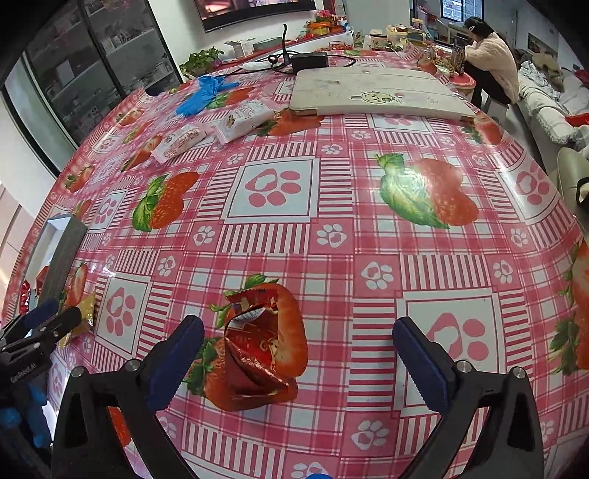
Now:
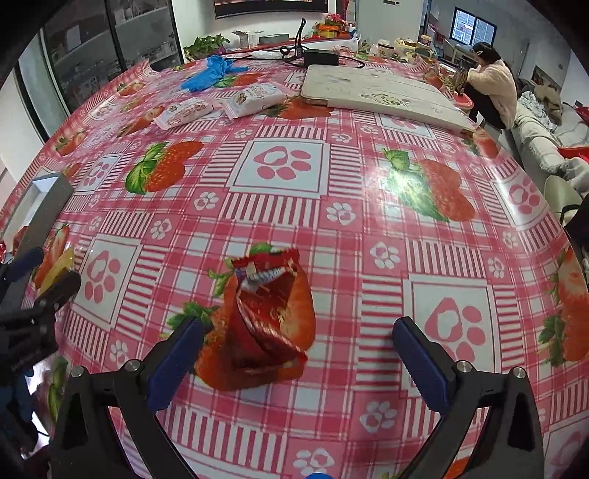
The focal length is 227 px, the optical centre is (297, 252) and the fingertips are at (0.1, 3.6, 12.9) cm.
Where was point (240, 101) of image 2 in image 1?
[229, 124]
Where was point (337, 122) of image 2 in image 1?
[327, 132]
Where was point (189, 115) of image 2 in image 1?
[183, 145]
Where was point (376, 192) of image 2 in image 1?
[367, 207]
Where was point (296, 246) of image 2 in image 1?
[287, 275]
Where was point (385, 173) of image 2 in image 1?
[378, 183]
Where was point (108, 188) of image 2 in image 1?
[117, 226]
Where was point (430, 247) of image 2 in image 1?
[427, 260]
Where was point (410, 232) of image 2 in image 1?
[405, 246]
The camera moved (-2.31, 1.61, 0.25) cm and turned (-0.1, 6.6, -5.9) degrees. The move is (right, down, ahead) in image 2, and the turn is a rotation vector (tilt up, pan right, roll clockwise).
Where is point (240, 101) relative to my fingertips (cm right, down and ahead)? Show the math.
Same point in image 1: (229, 124)
Lens distortion: too large to triangulate
Depth ≈ 21.7 cm
Right of the camera ≈ -6.6 cm
Down from the camera ≈ -17.6 cm
Offset = (right, down, depth) - fingertips = (-6.6, -17.6, 21.7) - (0.1, 3.6, 12.9) = (-6.7, -21.2, 8.8) cm
If I closed now, would that point be between the fingertips? no
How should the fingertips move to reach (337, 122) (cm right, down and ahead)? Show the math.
Same point in image 1: (327, 132)
Lens distortion: large, but it mostly cancels out here
Without the rotation = (327, 132) rotated by (0.1, -6.6, 5.9) degrees = (313, 135)
Parallax in x = 313 - 337 = -24 px
Pixels from centre = 313 - 297 = 16 px
Depth = (focal length · move right - pixels from centre · move ahead) / parallax = (227 · (-2.31) - 16 · 0.25) / (-24) = (-524.37 - 4) / (-24) = -528.37 / (-24) = 22.0 cm
Right of the camera ≈ 4.5 cm
Down from the camera ≈ -14.3 cm
Offset = (right, down, depth) - fingertips = (4.5, -14.3, 22.0) - (0.1, 3.6, 12.9) = (4.4, -17.9, 9.1) cm
If I closed now, would that point be between the fingertips? no
